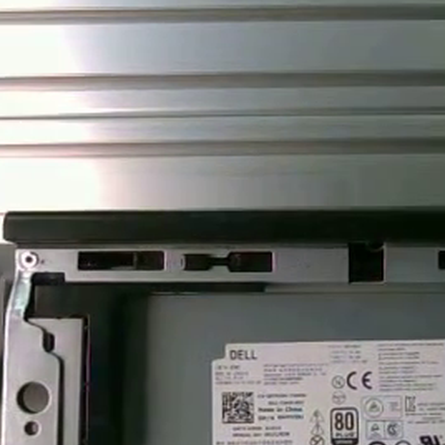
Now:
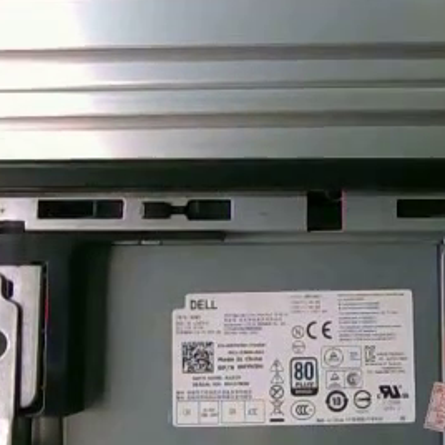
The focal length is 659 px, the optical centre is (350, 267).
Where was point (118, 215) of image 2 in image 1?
[159, 266]
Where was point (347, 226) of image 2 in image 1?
[389, 278]
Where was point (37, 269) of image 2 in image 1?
[78, 322]
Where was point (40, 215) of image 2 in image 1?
[80, 266]
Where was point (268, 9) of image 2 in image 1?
[290, 36]
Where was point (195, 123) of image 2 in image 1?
[217, 151]
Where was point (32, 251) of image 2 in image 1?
[72, 303]
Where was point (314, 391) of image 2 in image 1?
[355, 441]
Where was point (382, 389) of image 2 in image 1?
[423, 439]
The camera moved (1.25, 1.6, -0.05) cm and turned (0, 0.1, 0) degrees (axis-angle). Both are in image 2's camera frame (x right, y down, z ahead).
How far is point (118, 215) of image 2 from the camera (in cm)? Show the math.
Same point in image 1: (159, 266)
Lens distortion: small
With the camera's turn undone = (159, 266) rotated by (0, -0.1, 0) degrees = (158, 266)
Parallax in y = 266 − 215 = 51 px
Pixels from centre = 266 − 267 = -1 px
Depth = (focal length × move down − pixels from centre × move ahead) / parallax = (659 × 1.6 − (-1) × (-0.05)) / 51 = (1054.4 − 0.05) / 51 = 1054.35 / 51 = 20.7 cm
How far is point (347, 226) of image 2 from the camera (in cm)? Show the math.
Same point in image 1: (389, 278)
Lens distortion: small
With the camera's turn undone = (389, 278) rotated by (0, -0.1, 0) degrees = (388, 278)
Parallax in y = 278 − 226 = 52 px
Pixels from centre = 278 − 267 = 11 px
Depth = (focal length × move down − pixels from centre × move ahead) / parallax = (659 × 1.6 − 11 × (-0.05)) / 52 = (1054.4 − (-0.55)) / 52 = 1054.95 / 52 = 20.3 cm
